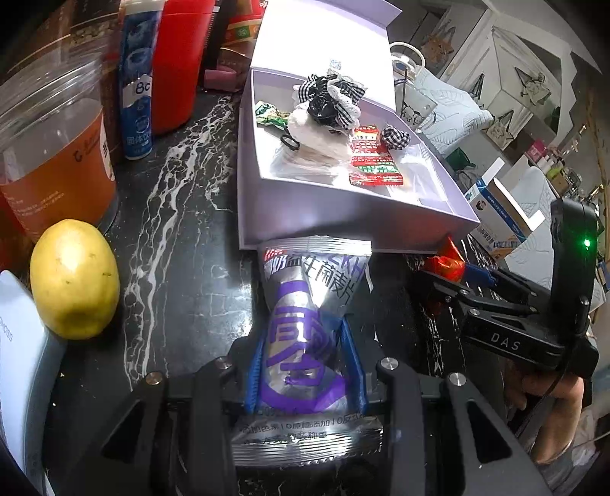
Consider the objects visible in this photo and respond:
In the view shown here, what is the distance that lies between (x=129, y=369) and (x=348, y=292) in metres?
0.123

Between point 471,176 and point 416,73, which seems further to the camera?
point 471,176

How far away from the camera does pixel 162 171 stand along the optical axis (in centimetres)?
15.8

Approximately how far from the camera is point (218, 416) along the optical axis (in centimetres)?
5.3

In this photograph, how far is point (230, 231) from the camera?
0.499 feet

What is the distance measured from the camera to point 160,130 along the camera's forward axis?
17.3 centimetres

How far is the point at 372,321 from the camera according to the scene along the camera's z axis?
0.153m

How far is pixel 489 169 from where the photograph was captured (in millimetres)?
240

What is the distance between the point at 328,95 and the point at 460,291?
0.178m

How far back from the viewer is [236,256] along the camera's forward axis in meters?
0.144

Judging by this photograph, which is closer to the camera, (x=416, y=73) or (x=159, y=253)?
(x=159, y=253)

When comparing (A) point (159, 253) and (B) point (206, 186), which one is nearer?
(A) point (159, 253)

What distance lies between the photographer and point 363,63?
25.5cm

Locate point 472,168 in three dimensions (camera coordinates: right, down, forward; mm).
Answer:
(1499, -793, 1576)

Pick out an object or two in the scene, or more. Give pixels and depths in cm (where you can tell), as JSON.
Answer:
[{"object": "lavender box", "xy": [343, 229], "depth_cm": 15.3}, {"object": "black marbled table", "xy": [183, 214], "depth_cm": 14.6}, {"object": "blue tube", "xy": [137, 84]}, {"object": "snack pouch", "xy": [305, 336], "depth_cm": 8.4}, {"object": "yellow lemon", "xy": [74, 279]}, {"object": "green wrapper", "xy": [271, 116], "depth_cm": 22.6}]

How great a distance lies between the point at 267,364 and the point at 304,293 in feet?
0.110

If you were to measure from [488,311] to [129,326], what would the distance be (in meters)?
0.208

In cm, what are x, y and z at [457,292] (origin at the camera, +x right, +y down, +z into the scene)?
(10.7, 2.4, 13.7)
